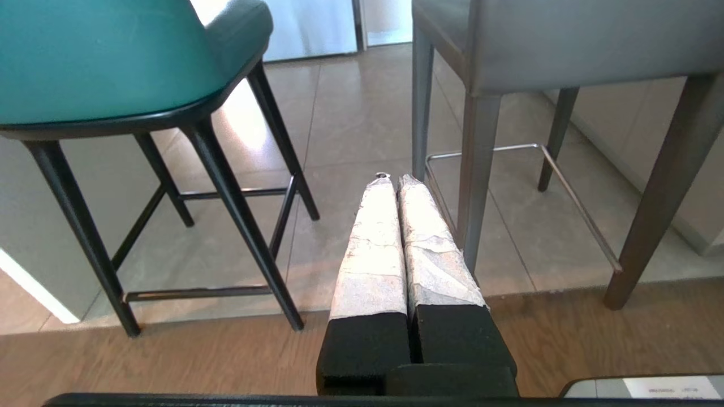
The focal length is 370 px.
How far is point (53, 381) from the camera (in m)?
0.799
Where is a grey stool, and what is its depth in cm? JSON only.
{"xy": [565, 39], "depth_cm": 44.0}
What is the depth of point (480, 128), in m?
0.518
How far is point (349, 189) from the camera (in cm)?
122.5
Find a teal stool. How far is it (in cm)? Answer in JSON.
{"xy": [107, 57], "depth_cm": 42.0}
